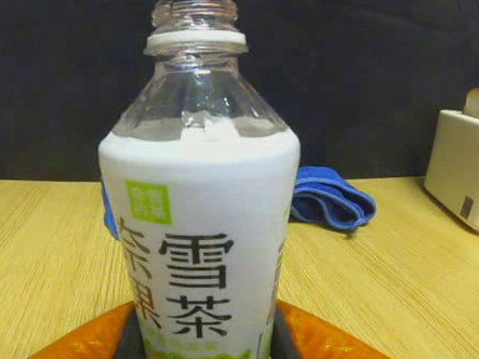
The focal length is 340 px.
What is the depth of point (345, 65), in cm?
41.0
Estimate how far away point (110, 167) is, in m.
0.081
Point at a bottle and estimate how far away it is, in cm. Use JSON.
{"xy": [201, 148], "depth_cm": 7.4}
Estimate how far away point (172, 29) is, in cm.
8.8
